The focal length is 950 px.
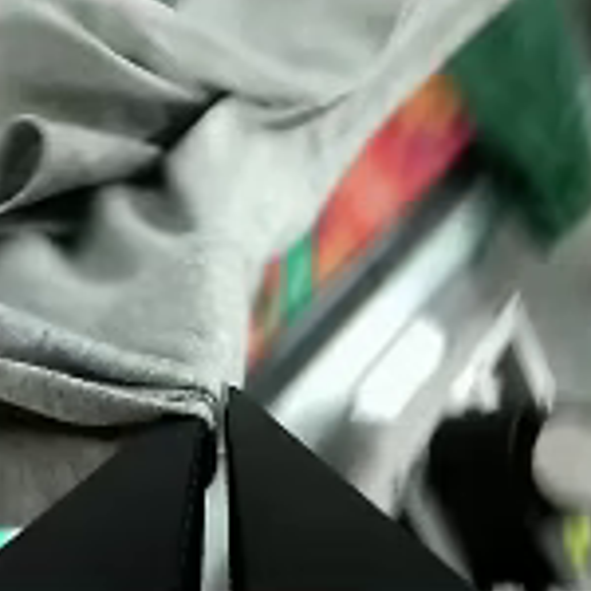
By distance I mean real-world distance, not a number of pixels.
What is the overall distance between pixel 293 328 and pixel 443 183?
229 millimetres

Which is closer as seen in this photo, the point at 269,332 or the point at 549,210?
the point at 269,332

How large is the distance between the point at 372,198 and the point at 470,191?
0.14m

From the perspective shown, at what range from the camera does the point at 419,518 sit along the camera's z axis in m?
0.71

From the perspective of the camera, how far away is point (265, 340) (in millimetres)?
638

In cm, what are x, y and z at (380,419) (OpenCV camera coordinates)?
(6.3, 9.3, 72.0)

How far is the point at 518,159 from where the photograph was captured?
86.8cm

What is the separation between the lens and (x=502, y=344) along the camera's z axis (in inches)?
33.20

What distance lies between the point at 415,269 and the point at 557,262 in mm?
241

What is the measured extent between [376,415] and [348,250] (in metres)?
0.12

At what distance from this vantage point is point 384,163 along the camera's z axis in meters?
0.75

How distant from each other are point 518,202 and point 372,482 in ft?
1.13

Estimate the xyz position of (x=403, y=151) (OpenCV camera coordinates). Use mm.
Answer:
(87, -116, 771)

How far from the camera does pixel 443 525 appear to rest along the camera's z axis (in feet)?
2.40

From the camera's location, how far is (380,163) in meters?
0.75

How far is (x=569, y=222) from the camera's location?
916mm

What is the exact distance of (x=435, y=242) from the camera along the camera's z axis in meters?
0.80

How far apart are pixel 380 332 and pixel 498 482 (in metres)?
0.14

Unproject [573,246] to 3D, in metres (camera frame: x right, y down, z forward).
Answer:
(0.277, -0.050, 0.977)
